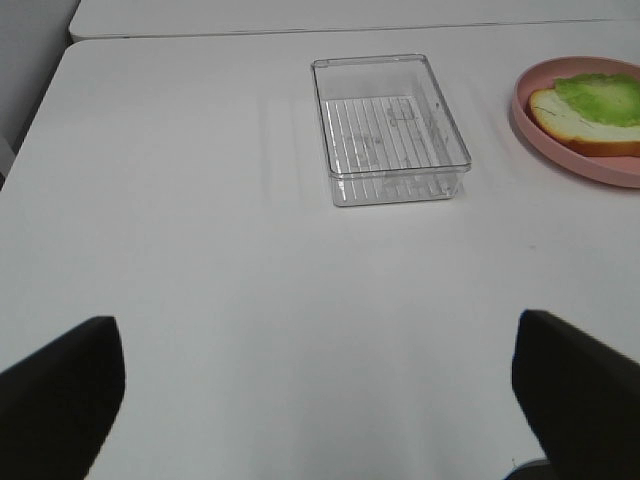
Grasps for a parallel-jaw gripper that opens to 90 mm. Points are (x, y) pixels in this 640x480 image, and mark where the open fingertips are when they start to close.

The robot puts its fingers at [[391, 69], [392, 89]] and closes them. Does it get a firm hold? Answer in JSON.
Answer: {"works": true}

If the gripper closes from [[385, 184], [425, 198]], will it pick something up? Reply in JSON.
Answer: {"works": false, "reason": "slips"}

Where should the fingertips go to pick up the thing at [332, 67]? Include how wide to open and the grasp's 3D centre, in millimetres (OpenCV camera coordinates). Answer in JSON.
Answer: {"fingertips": [[416, 124], [458, 122]], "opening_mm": 46, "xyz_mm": [129, -103, 536]}

